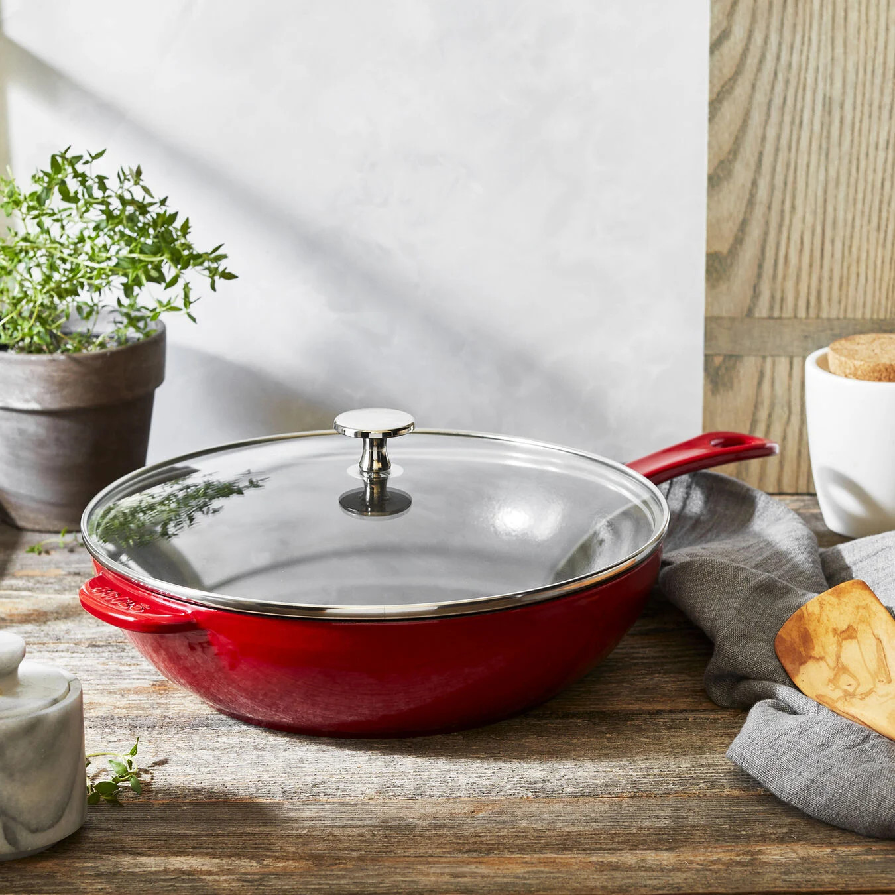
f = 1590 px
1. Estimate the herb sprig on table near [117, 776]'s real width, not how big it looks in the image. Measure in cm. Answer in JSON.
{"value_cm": 2.8}
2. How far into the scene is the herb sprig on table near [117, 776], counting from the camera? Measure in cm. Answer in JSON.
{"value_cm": 76.8}
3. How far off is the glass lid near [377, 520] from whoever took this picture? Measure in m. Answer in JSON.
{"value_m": 0.823}
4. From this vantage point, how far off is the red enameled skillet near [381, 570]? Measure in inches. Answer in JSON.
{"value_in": 30.7}
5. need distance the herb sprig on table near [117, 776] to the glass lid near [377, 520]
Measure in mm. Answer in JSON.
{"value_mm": 181}
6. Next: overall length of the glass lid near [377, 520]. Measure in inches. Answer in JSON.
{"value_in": 11.9}
